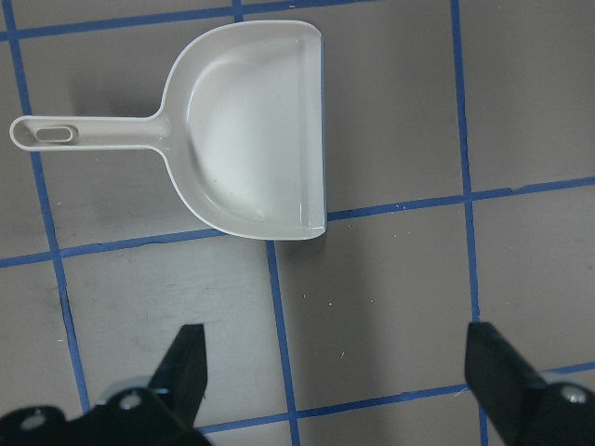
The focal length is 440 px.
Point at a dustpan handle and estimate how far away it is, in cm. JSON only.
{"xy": [35, 134], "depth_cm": 39.3}
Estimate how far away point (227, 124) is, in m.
0.483
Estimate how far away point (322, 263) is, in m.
0.515
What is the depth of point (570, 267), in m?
0.541
